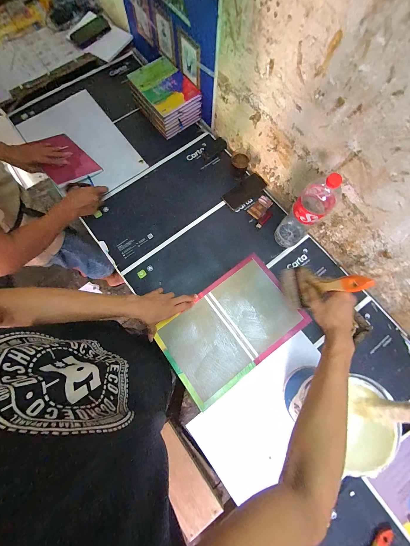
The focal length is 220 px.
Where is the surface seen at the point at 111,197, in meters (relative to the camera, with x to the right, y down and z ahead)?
(-0.358, -0.289, 0.829)

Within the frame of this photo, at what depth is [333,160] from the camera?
574 mm

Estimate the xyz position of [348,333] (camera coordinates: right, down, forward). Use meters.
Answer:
(0.254, 0.109, 0.384)

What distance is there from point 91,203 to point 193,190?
367 millimetres

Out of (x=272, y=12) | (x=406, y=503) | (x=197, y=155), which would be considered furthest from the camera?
(x=197, y=155)

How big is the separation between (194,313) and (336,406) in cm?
36.4

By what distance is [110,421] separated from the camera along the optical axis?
0.26 meters

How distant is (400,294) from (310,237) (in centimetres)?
31.6

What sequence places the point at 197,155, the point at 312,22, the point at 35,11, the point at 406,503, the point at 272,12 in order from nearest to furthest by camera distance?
the point at 312,22 → the point at 272,12 → the point at 406,503 → the point at 197,155 → the point at 35,11

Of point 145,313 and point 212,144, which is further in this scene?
point 212,144

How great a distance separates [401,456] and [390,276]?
523mm

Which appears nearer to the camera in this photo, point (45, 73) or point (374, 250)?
point (374, 250)

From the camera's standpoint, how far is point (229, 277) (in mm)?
613

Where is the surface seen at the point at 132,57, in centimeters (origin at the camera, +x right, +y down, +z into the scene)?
(-33.4, -100.0, 100.8)

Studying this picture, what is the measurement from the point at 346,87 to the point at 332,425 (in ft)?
2.08

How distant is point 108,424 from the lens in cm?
25.4

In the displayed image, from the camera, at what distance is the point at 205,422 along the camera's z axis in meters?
0.67

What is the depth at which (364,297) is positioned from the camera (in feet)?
2.40

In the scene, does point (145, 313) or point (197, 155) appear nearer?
point (145, 313)

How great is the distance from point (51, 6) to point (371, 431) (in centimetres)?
209.4

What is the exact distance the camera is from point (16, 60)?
1022 mm

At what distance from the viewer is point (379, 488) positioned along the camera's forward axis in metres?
0.61

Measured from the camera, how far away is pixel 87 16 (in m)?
1.04
